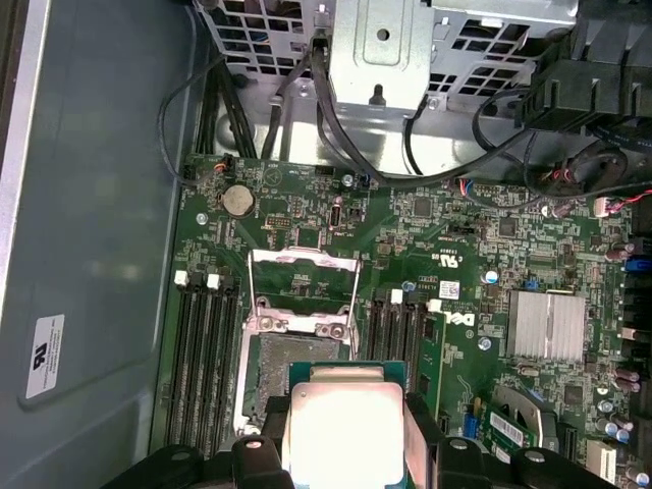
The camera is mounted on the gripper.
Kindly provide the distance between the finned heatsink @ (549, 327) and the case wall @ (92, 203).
Roughly 267 millimetres.
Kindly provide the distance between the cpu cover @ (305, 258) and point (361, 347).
Roughly 69 millimetres.
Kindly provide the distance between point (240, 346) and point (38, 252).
Roughly 143 millimetres.
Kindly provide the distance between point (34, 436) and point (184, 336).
Roughly 110 millimetres.
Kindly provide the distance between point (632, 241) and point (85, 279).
Roughly 322 millimetres.
